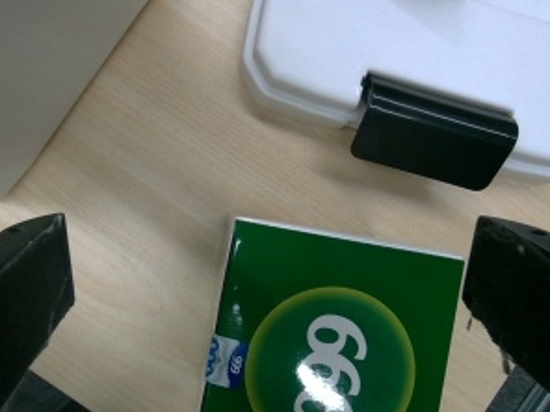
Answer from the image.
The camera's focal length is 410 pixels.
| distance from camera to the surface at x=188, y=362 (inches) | 7.8 |
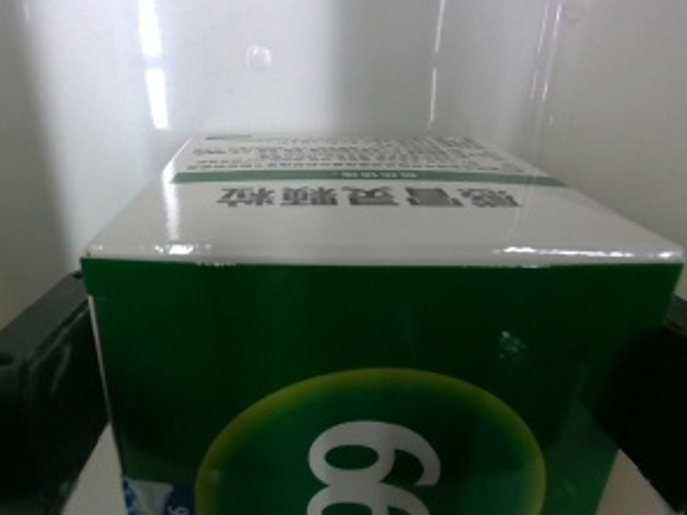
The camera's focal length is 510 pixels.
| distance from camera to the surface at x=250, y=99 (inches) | 5.1 |
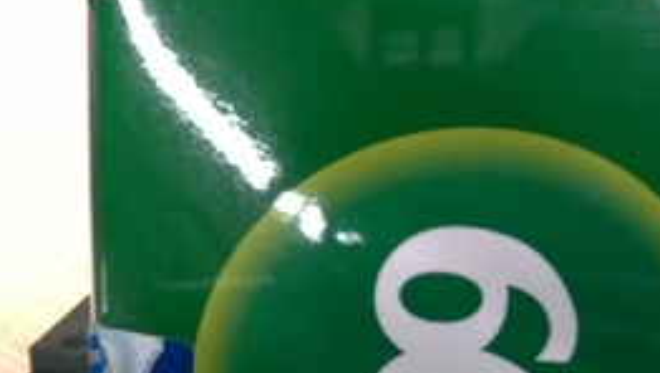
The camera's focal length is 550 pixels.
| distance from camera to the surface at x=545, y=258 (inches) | 1.8 |
